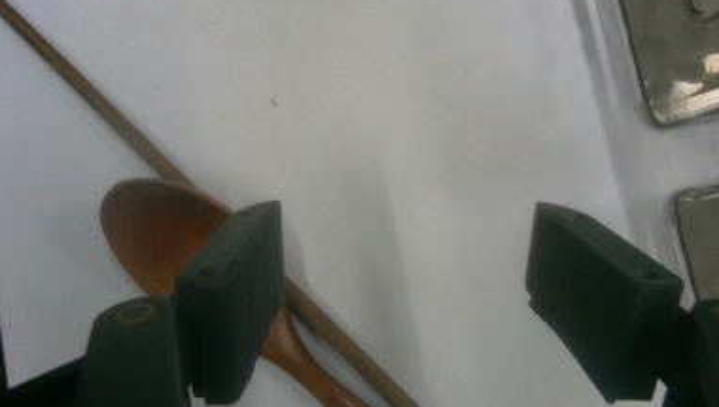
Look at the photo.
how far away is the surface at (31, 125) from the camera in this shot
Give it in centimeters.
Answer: 14.3
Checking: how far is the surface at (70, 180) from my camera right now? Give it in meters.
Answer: 0.144
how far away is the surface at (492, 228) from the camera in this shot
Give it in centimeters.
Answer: 16.8
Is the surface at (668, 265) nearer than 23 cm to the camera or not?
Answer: yes
